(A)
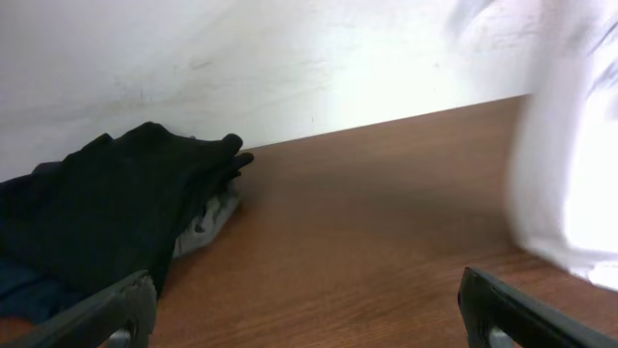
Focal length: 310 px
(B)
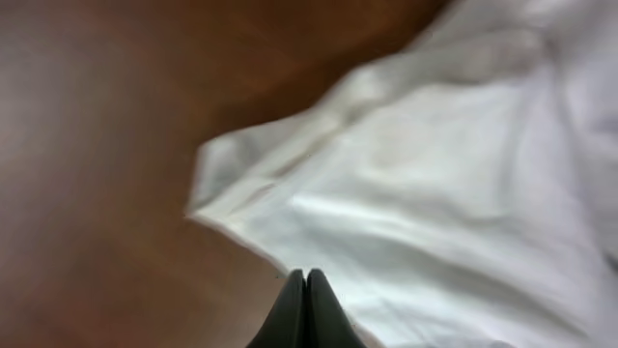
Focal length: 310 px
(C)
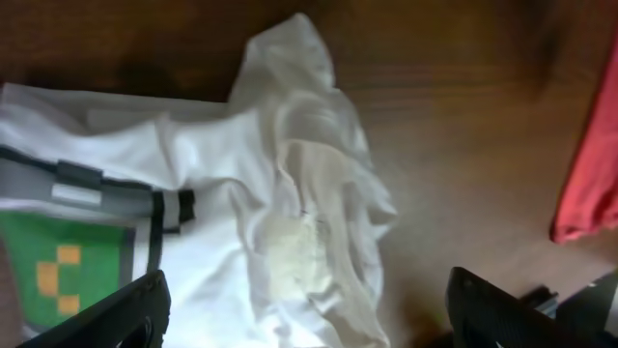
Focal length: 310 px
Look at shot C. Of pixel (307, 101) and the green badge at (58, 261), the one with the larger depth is pixel (307, 101).
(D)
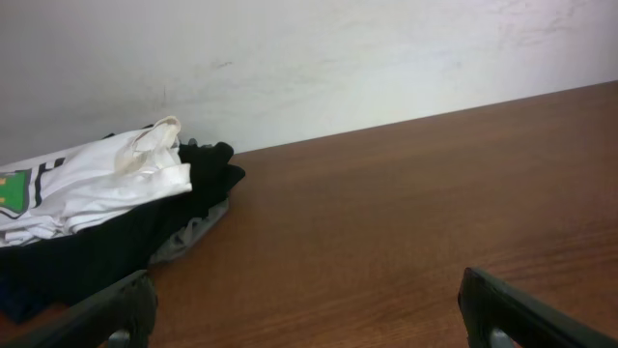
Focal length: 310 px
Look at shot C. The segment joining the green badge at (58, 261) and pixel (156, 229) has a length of 1.9 inches.
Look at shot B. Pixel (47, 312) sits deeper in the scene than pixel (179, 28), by 1.3 inches.
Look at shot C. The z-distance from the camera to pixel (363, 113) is 10.0 inches.
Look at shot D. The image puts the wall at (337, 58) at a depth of 22.9 inches.
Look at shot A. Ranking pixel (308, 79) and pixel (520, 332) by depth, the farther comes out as pixel (308, 79).
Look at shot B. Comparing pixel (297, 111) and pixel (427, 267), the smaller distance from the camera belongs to pixel (297, 111).
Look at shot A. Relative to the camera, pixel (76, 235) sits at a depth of 13.8 inches.
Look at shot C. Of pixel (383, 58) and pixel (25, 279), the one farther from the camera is pixel (383, 58).
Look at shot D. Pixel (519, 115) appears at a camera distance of 23.9 inches.
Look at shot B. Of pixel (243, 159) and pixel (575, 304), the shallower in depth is pixel (243, 159).
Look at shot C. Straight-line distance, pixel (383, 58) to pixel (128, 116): 7.3 inches.
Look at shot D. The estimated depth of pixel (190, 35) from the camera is 20.8 inches.
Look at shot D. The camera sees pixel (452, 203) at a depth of 15.9 inches.
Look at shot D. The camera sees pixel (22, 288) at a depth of 13.1 inches.
